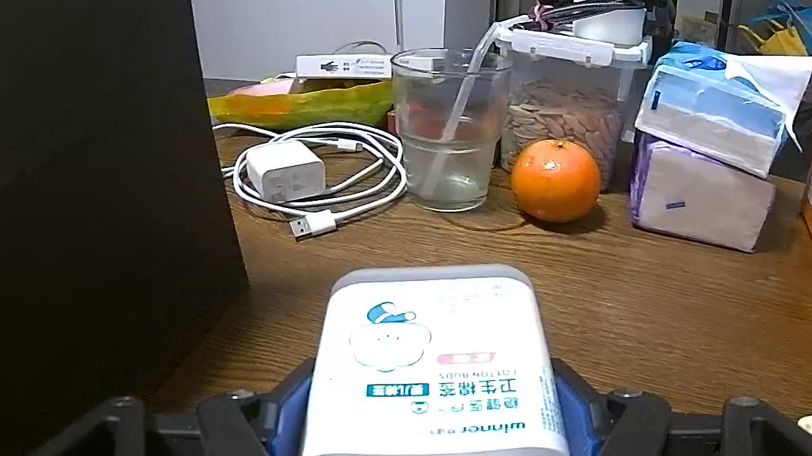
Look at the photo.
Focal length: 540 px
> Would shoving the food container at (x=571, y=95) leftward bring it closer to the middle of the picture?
yes
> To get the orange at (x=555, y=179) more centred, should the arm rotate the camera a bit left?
no
